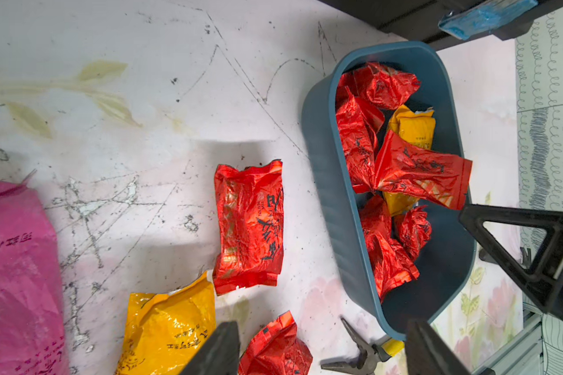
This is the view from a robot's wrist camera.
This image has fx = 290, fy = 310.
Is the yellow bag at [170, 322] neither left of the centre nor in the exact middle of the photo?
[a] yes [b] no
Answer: b
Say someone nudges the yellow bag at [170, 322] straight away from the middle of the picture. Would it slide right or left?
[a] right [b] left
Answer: b
